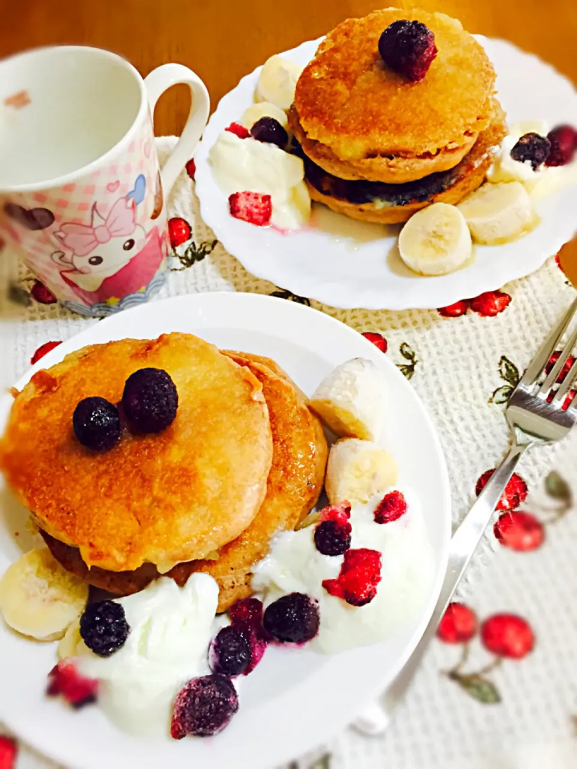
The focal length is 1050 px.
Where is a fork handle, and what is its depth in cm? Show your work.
Pixel: (449, 586)
Edge pixels: (371, 733), (525, 443)
Span in the image = sqrt((525 - 371)^2 + (733 - 443)^2) = 328 px
Real span: about 12.5 cm
Distance = focal length * real span / span in the image = 1050 * 12.5 / 328 = 40.0 cm
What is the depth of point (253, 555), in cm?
38.0
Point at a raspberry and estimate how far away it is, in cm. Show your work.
Pixel: (204, 706)
Edge pixels: (170, 735), (231, 683)
Span in the image = sqrt((231 - 170)^2 + (735 - 683)^2) = 80 px
Real span: about 2.7 cm
Distance = focal length * real span / span in the image = 1050 * 2.7 / 80 = 35.4 cm
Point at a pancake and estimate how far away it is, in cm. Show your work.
Pixel: (393, 101)
Edge pixels: (296, 109), (493, 90)
Span in the image = sqrt((493 - 296)^2 + (109 - 90)^2) = 198 px
Real span: about 8.9 cm
Distance = focal length * real span / span in the image = 1050 * 8.9 / 198 = 47.2 cm
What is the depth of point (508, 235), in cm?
47.3
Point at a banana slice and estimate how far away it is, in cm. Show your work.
Pixel: (353, 400)
Edge pixels: (351, 437), (354, 357)
Span in the image = sqrt((354 - 351)^2 + (437 - 357)^2) = 80 px
Real span: about 3.0 cm
Distance = focal length * real span / span in the image = 1050 * 3.0 / 80 = 39.4 cm
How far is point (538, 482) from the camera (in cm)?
42.7
